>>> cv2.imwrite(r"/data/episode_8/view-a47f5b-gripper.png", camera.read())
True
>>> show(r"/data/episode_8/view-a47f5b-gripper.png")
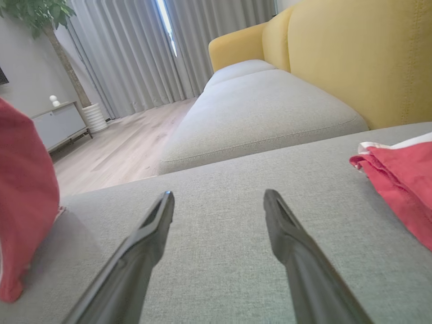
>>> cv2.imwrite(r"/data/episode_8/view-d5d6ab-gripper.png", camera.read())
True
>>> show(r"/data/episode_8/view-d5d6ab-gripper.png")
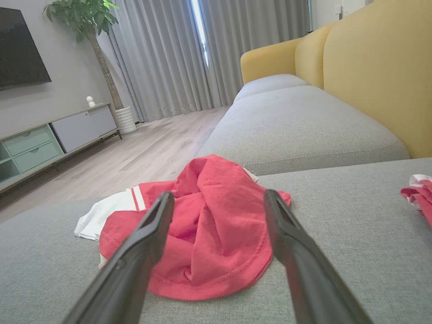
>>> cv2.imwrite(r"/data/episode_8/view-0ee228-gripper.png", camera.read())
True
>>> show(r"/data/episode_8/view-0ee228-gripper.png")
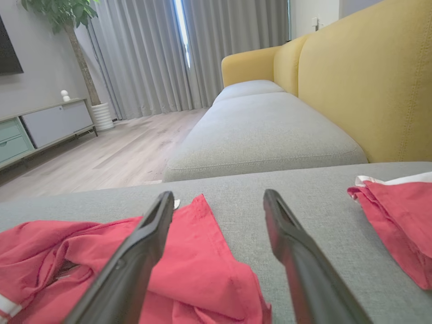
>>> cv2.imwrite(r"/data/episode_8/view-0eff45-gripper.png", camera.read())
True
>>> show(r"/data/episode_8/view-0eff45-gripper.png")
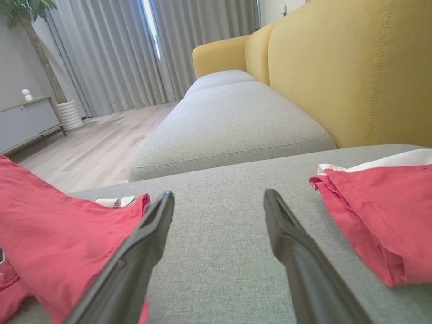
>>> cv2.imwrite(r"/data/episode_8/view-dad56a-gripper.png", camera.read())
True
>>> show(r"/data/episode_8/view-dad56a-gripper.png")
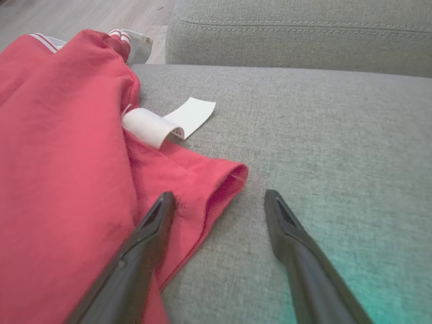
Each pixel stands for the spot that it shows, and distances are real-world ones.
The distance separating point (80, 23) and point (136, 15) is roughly 31.6 cm.
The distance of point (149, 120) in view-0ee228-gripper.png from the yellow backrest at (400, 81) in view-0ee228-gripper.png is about 327.3 cm.
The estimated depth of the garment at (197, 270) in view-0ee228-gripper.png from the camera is 18.2 cm.
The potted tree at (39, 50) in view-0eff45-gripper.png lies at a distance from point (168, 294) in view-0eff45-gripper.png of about 365.4 cm.
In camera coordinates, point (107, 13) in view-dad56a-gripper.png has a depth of 118.0 cm.
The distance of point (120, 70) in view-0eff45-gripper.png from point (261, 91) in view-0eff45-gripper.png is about 310.3 cm.
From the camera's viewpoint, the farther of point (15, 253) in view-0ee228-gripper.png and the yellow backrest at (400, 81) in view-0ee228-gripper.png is the yellow backrest at (400, 81) in view-0ee228-gripper.png.
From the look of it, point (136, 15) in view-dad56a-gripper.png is 110.3 cm from the camera.
